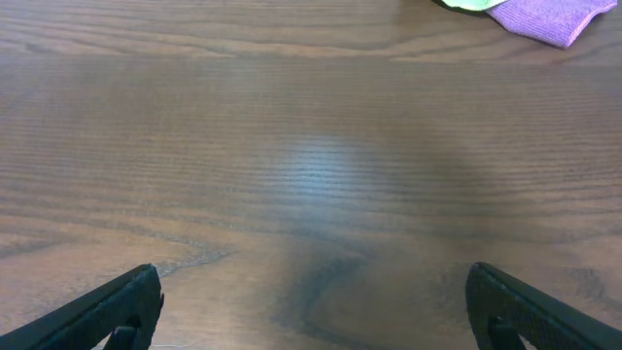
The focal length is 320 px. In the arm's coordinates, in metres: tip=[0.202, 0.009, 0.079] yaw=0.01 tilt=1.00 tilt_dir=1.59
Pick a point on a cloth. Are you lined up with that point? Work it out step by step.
Cloth: pixel (551, 20)
Going straight down, the gripper lands at: (312, 328)
Gap right in the picture: about 0.212 m
Gap up in the picture: about 0.242 m
Picture right, in the arm's axes = (cos(yaw), sin(yaw)) = (cos(0.01), sin(0.01)) = (1.000, 0.010)
Picture up, in the arm's axes = (-sin(yaw), cos(yaw)) = (-0.010, 1.000)
Move = gap right * picture right + gap up * picture up = 0.212 * (1.000, 0.010) + 0.242 * (-0.010, 1.000) = (0.210, 0.244) m
New position = tip + move = (0.202, 0.009) + (0.210, 0.244) = (0.412, 0.253) m
Length of the move = sqrt(0.210^2 + 0.244^2) = 0.322 m
Lined up (within 0.02 m)? 0.322 >= 0.02, so no
